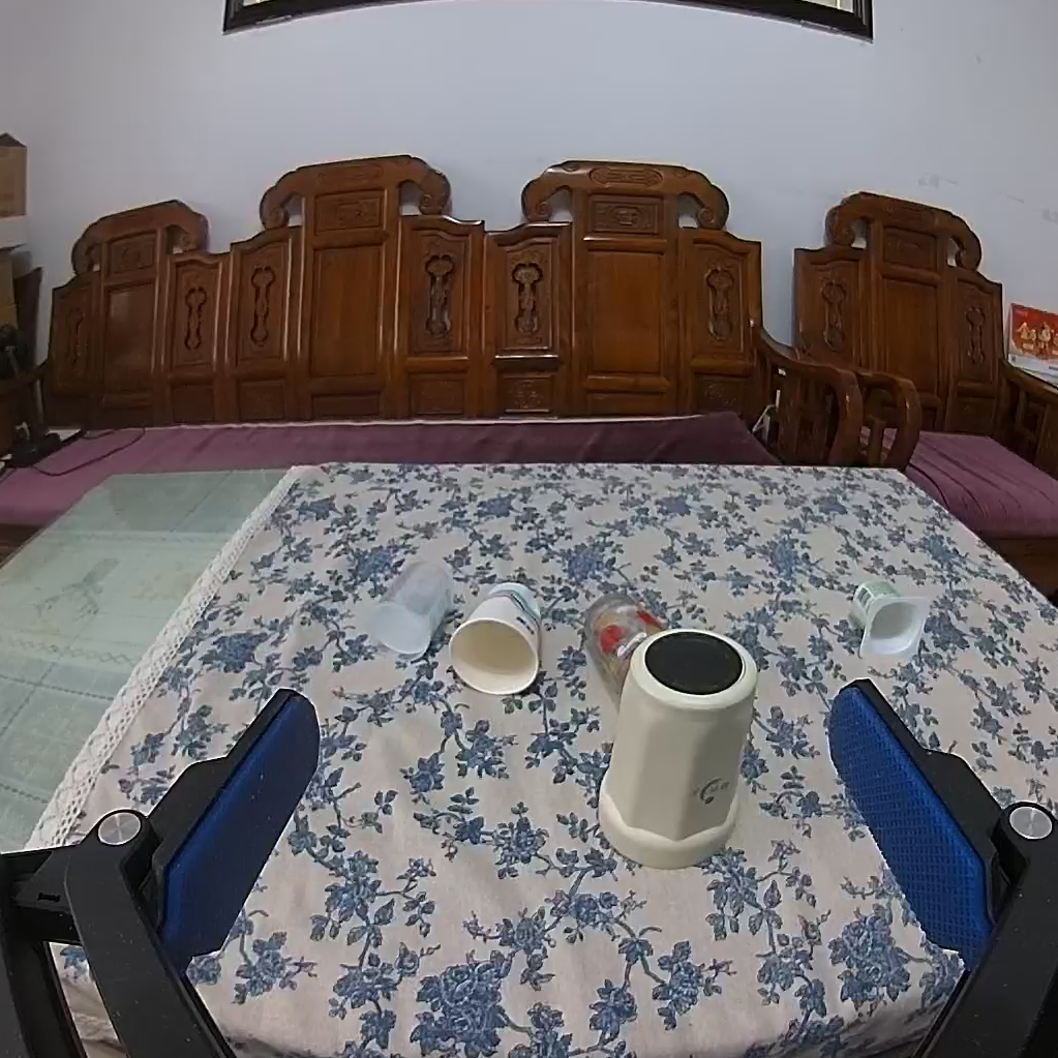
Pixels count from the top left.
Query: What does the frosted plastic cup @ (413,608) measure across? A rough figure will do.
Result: Roughly 5 centimetres
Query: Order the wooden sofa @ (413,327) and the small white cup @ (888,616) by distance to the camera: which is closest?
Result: The small white cup
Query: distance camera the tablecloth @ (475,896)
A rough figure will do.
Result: Roughly 32 centimetres
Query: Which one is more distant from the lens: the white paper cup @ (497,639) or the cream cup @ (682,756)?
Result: The white paper cup
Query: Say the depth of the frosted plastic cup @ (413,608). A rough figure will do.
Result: Roughly 52 centimetres
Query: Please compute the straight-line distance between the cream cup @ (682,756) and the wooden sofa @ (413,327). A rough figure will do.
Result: Roughly 140 centimetres
